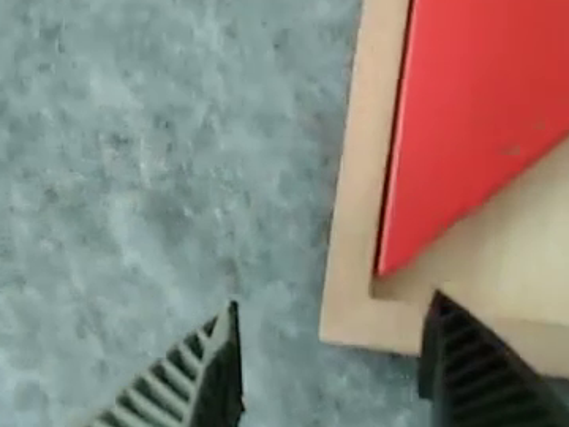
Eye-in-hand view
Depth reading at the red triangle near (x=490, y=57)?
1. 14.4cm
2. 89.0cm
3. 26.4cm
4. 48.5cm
1
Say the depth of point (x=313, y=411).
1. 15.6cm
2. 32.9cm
1
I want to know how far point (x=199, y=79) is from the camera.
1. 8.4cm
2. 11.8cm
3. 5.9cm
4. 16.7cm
4
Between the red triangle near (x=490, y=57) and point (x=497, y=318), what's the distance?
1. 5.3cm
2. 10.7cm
1
